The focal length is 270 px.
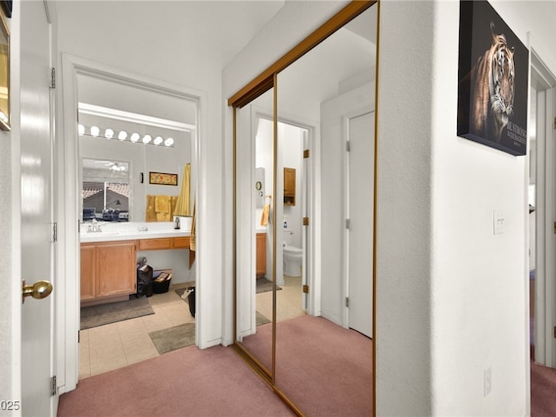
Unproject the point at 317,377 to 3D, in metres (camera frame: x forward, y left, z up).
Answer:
(1.82, -0.26, -1.12)

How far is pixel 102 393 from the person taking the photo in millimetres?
1753

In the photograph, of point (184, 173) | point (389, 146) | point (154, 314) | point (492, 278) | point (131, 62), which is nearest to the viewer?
point (389, 146)

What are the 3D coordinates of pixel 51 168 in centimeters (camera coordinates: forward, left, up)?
(144, 119, 21)

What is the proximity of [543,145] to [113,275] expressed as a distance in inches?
166

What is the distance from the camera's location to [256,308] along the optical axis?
242 cm

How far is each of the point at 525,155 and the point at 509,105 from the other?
0.37 m

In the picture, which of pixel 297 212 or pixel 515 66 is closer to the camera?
pixel 515 66

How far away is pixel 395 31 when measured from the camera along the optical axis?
3.41 feet

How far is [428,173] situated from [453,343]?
64 centimetres

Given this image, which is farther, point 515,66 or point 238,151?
point 238,151

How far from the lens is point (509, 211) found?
1.38 meters

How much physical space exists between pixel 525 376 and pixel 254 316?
1.82 m

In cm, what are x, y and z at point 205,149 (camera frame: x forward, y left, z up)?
(228, 61, 49)

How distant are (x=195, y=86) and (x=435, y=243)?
2138 mm

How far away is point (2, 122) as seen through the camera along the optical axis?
0.56 m

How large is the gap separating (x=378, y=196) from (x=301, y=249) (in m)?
1.08

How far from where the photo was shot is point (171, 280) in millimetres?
3871

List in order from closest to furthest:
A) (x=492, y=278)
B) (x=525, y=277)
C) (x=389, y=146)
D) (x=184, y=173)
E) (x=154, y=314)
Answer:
1. (x=389, y=146)
2. (x=492, y=278)
3. (x=525, y=277)
4. (x=154, y=314)
5. (x=184, y=173)

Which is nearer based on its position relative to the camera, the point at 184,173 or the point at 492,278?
the point at 492,278

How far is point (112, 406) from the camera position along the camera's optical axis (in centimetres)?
164

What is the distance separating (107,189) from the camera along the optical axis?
3417 millimetres

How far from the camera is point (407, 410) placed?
1.01 m
